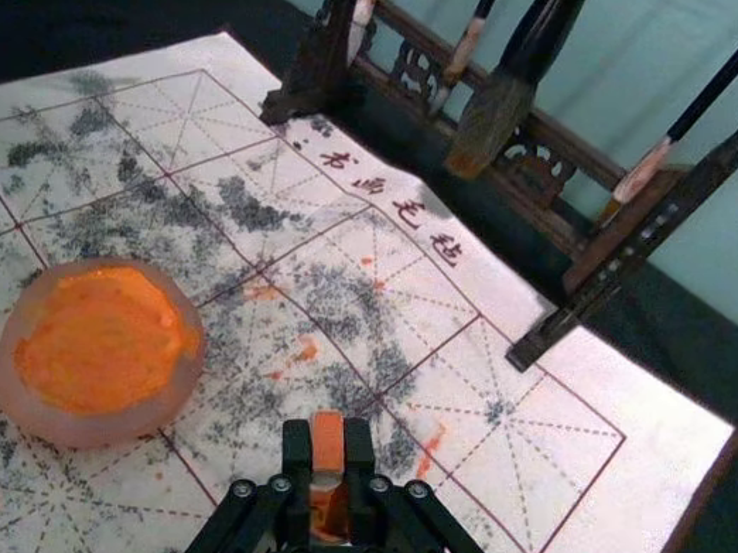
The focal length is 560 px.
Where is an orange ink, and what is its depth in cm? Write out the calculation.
Location: (106, 345)
Opposite edges: (46, 402), (155, 288)
Apparent span = sqrt((155 - 46)^2 + (402 - 288)^2) = 158 px
Physical span ≈ 7.6 cm
Depth = focal length * physical span / apparent span = 560 * 7.6 / 158 = 26.9 cm
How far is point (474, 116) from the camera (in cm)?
30.9
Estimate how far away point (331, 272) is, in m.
0.335
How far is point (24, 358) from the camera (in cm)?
24.9
